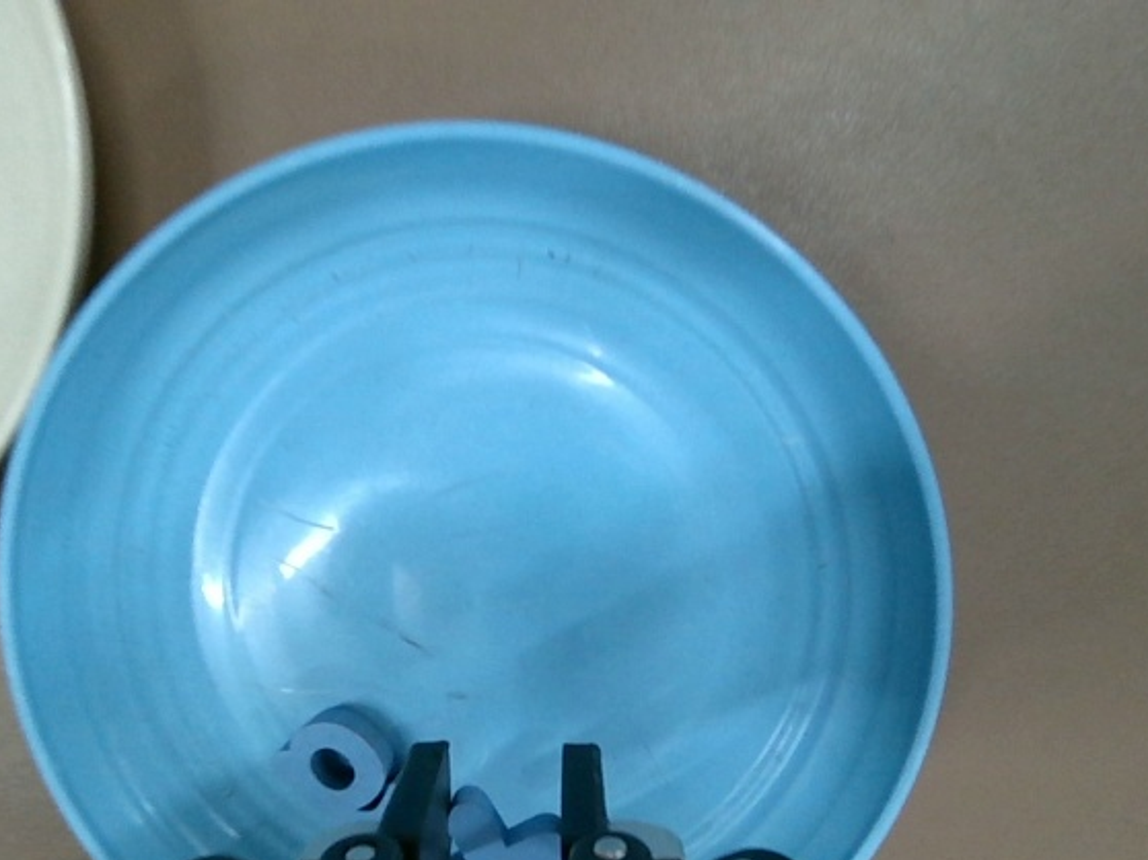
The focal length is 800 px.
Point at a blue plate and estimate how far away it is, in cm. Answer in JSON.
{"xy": [465, 433], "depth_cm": 18.2}
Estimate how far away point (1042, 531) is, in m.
0.184
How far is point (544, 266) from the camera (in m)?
0.172
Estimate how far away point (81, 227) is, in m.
0.156
